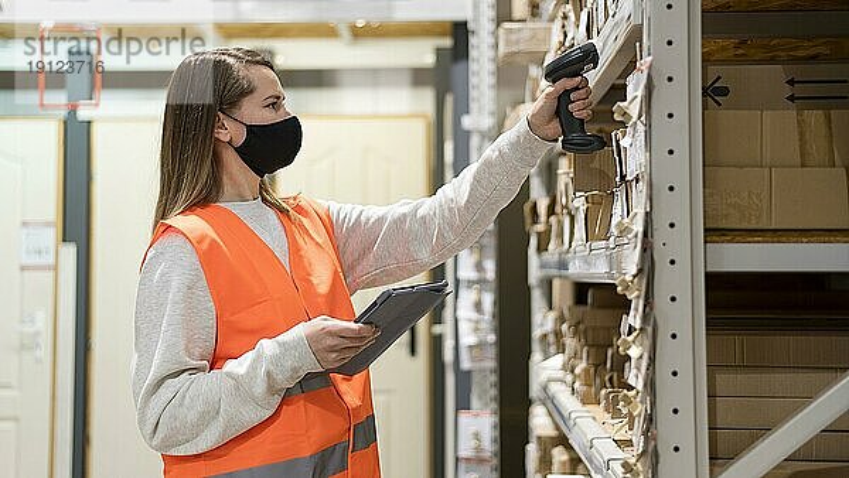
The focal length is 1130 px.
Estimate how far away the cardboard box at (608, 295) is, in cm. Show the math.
Opposite edges: (587, 301), (629, 301)
Real size ≈ 9.4 cm
Size in pixels = 629 - 587 = 42 px
Distance = focal length · real size / size in pixels = 1130 · 9.4 / 42 = 252.9 cm
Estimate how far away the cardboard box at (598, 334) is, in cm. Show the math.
Opposite edges: (579, 335), (618, 336)
Real size ≈ 8.4 cm
Size in pixels = √((618 - 579)² + (336 - 335)²) = 39 px
Distance = focal length · real size / size in pixels = 1130 · 8.4 / 39 = 243.4 cm
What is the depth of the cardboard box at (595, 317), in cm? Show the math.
Opposite edges: (566, 314), (620, 319)
Real size ≈ 11.8 cm
Size in pixels = √((620 - 566)² + (319 - 314)²) = 54 px
Distance = focal length · real size / size in pixels = 1130 · 11.8 / 54 = 246.9 cm
